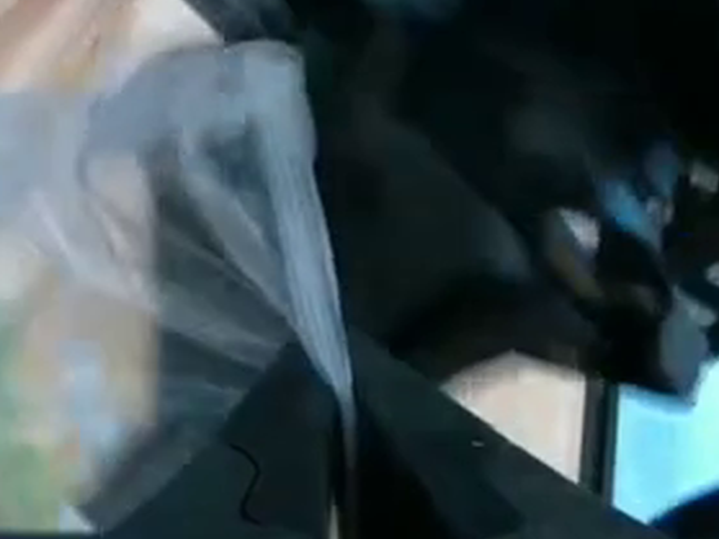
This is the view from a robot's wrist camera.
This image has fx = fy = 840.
Question: Check which of point [699, 1] and point [341, 395] is farther from the camera.
Answer: point [699, 1]

Question: Please report the distance between the lens and point [243, 416]. No need to be exact. Write numbers in words.
Answer: eighty millimetres

Question: Which object, point [416, 442] or point [104, 81], has more distance to the camera?
Answer: point [104, 81]

Question: What depth does the camera see point [570, 511] at? No need to be exact. Write numbers in words.
Answer: sixty-six millimetres

